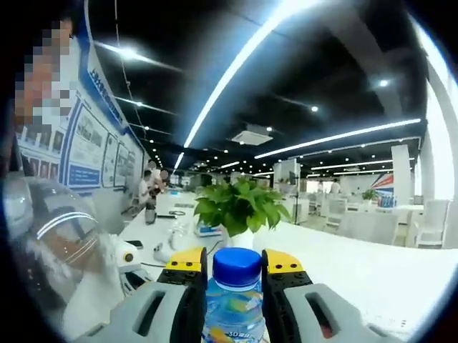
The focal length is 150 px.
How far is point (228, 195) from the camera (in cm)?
55.0
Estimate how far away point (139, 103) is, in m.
2.817
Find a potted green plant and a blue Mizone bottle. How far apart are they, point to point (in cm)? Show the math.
Potted green plant: pixel (242, 206), depth ≈ 52.1 cm
Blue Mizone bottle: pixel (231, 289), depth ≈ 9.4 cm
Gap in the image plane ≈ 3.4 cm
Depth gap = 52.1 − 9.4 = 42.7 cm
Distance = √(gap in the image plane² + depth gap²) = √(3.4² + 42.7²) = 42.8 cm
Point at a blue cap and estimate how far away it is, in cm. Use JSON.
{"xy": [236, 264], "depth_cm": 9.0}
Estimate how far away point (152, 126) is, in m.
3.941
